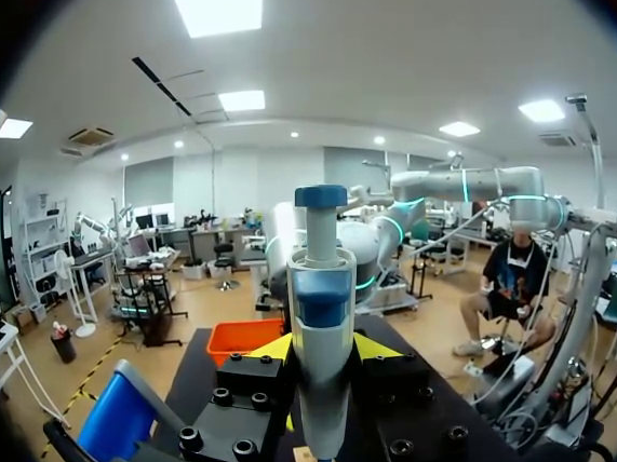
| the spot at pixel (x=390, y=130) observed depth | 3.91m |
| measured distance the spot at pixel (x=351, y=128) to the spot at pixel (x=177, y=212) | 4.35m |
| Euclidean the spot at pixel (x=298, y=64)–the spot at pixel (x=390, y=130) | 2.56m |
